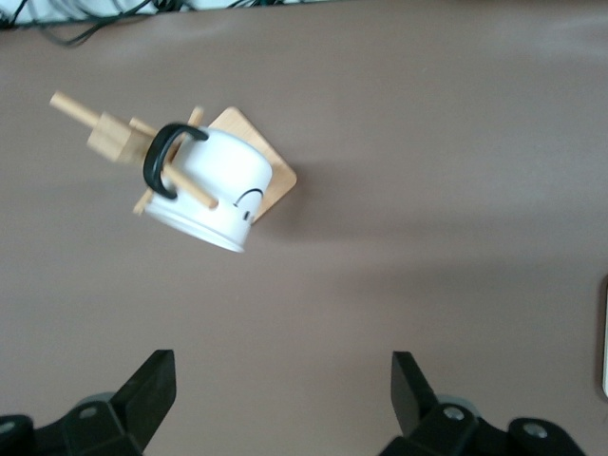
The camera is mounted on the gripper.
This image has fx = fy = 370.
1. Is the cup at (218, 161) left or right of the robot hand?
left
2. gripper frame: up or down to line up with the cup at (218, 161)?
up
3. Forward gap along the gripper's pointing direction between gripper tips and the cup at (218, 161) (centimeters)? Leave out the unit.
14.9
